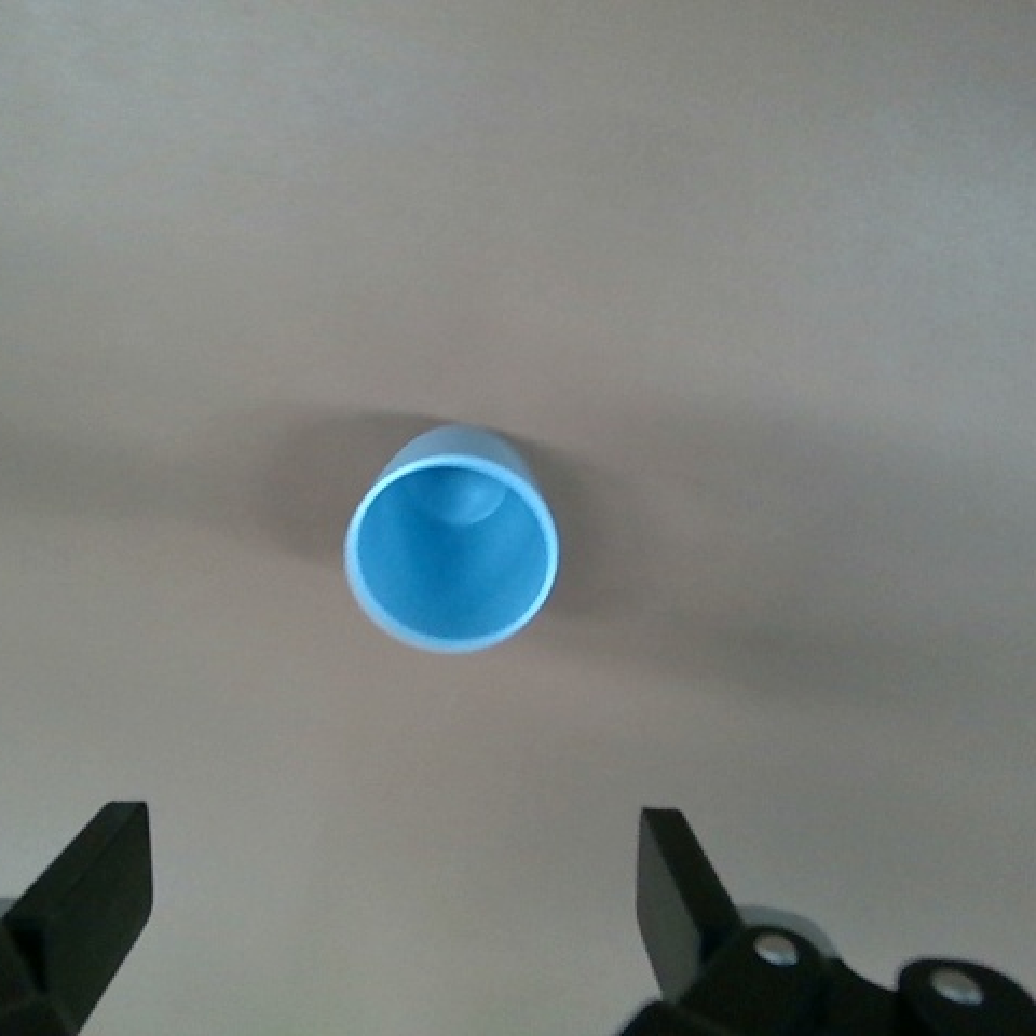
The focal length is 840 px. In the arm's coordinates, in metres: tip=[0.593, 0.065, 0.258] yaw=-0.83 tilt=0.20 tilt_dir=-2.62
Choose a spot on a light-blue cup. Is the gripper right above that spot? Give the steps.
Light-blue cup: at (454, 549)
Spot straight below the gripper: (452, 479)
Gap right in the image ≈ 0.001 m
Gap up in the image ≈ -0.030 m
Image right, in the arm's axes = (cos(yaw), sin(yaw)) = (cos(-0.83), sin(-0.83)) = (0.675, -0.738)
Image up, in the arm's axes = (-sin(yaw), cos(yaw)) = (0.738, 0.675)
Move = gap right * image right + gap up * image up = 0.001 * (0.675, -0.738) + (-0.030) * (0.738, 0.675) = (-0.021, -0.021) m
New position = tip + move = (0.593, 0.065) + (-0.021, -0.021) = (0.572, 0.044) m
Length of the move = sqrt((-0.021)^2 + (-0.021)^2) = 0.030 m
Lined up (within 0.02 m)? 0.030 >= 0.02, so no
